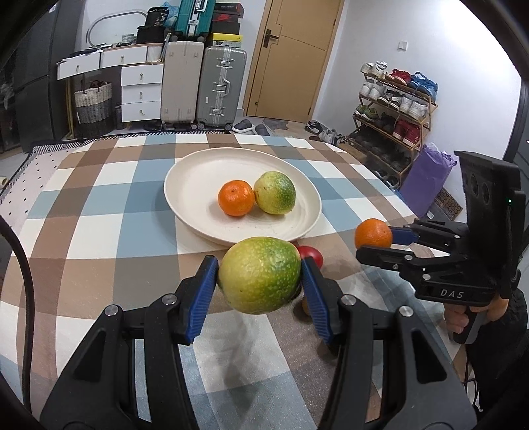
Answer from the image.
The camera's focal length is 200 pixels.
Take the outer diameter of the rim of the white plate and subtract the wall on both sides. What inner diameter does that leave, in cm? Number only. 18.9
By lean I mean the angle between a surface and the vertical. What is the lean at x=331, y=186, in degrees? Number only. 90
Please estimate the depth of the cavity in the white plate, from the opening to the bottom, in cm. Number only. 2.4
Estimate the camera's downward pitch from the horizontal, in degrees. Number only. 40
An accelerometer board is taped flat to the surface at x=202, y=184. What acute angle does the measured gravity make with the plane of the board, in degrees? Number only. 85
